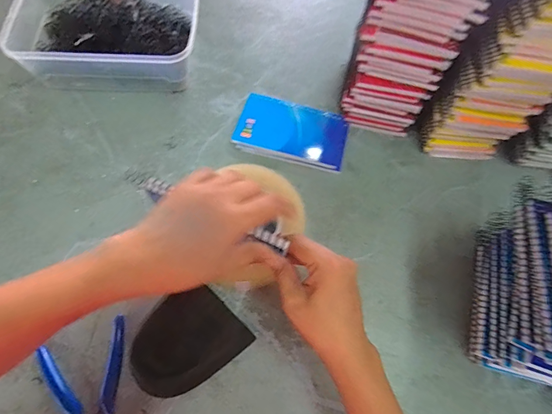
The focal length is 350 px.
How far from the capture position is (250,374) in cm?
35.5

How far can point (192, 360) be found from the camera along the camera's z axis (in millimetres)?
334

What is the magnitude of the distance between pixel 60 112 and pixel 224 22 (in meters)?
0.279

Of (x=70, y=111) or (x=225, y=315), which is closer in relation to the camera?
(x=225, y=315)

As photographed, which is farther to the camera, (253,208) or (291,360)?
(291,360)

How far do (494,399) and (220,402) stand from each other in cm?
27.9

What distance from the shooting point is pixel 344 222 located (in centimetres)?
42.9

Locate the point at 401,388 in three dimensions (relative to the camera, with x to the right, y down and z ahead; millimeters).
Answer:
(128, 185, 355)

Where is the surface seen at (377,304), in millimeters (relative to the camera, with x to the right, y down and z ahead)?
(112, 109, 388)

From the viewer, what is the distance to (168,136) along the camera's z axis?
466 mm

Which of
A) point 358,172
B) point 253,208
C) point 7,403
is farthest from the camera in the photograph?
point 358,172

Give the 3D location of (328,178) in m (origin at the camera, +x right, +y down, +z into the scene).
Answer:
(0.067, -0.037, 0.451)

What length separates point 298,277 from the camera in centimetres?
29.0

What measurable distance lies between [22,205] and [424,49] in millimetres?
491

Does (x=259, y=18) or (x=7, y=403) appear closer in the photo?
(x=7, y=403)

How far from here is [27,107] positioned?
1.557 feet

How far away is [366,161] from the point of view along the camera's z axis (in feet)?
1.521

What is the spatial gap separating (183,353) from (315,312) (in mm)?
150

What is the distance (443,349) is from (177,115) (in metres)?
0.435

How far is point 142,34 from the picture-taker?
47.6cm

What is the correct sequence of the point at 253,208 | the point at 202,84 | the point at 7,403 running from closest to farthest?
the point at 253,208
the point at 7,403
the point at 202,84

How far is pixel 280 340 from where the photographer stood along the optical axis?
368 millimetres

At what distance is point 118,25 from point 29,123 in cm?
17.6
